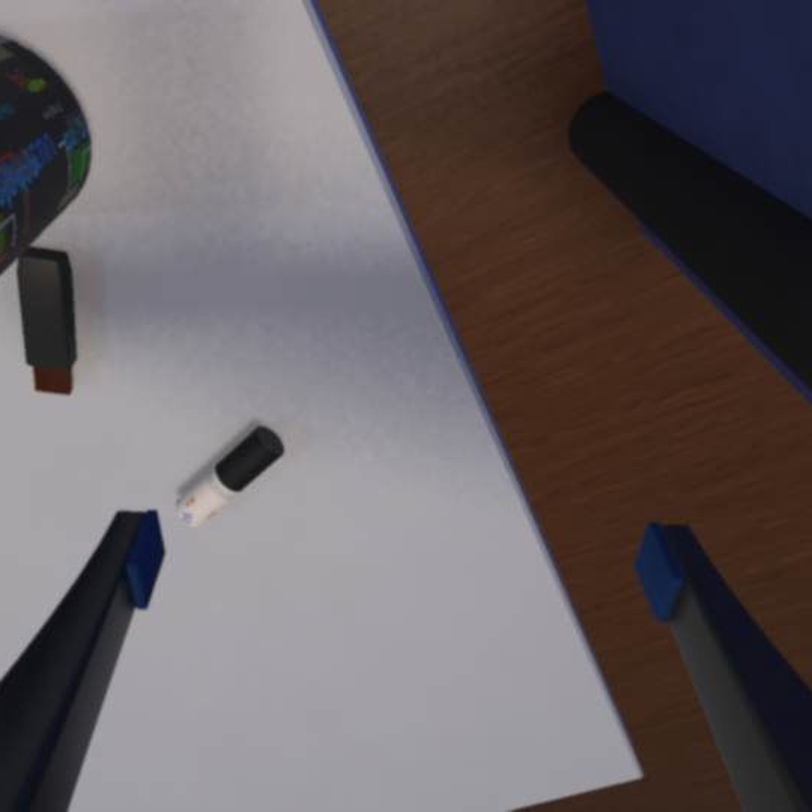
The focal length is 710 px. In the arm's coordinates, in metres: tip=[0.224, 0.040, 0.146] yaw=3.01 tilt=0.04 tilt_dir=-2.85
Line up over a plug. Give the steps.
Plug: pixel (48, 318)
Spot straight below the gripper: (379, 311)
Error right in the image ≈ -0.110 m
Error up in the image ≈ 0.002 m
Image right, in the arm's axes = (cos(yaw), sin(yaw)) = (cos(3.01), sin(3.01)) = (-0.991, 0.131)
Image up, in the arm's axes = (-sin(yaw), cos(yaw)) = (-0.131, -0.991)
Move = error right × image right + error up × image up = -0.110 × (-0.991, 0.131) + 0.002 × (-0.131, -0.991) = (0.109, -0.016) m
New position = tip + move = (0.224, 0.040) + (0.109, -0.016) = (0.333, 0.024) m
Length of the move = √(0.109² + (-0.016)²) = 0.110 m
Lined up before the move (within 0.02 m)? 0.110 ≥ 0.02, so no
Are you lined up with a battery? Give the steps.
Battery: pixel (230, 475)
Spot straight below the gripper: (379, 311)
Error right in the image ≈ -0.055 m
Error up in the image ≈ -0.062 m
Image right, in the arm's axes = (cos(yaw), sin(yaw)) = (cos(3.01), sin(3.01)) = (-0.991, 0.131)
Image up, in the arm's axes = (-sin(yaw), cos(yaw)) = (-0.131, -0.991)
Move = error right × image right + error up × image up = -0.055 × (-0.991, 0.131) + (-0.062) × (-0.131, -0.991) = (0.063, 0.054) m
New position = tip + move = (0.224, 0.040) + (0.063, 0.054) = (0.287, 0.094) m
Length of the move = √(0.063² + 0.054²) = 0.083 m
Lined up (within 0.02 m)? 0.083 ≥ 0.02, so no
